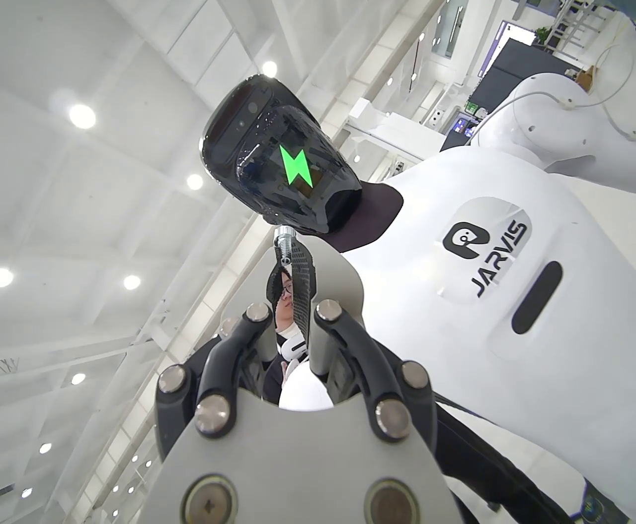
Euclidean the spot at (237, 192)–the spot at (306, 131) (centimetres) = 12
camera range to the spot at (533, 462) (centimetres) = 107
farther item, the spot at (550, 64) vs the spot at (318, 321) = spot at (550, 64)
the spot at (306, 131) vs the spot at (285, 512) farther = spot at (306, 131)
